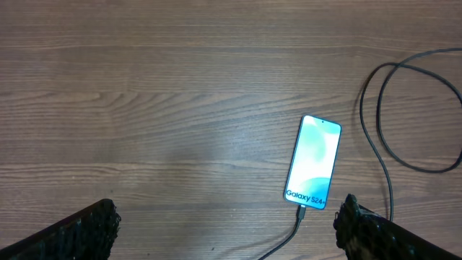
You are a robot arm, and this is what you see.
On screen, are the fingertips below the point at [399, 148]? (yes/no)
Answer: Yes.
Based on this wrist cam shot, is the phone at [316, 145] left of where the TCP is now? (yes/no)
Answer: No.
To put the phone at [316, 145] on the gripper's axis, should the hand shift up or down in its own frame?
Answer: Down.
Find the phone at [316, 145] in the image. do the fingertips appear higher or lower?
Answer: Lower.
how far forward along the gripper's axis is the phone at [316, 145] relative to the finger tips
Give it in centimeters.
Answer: 29.6 cm.
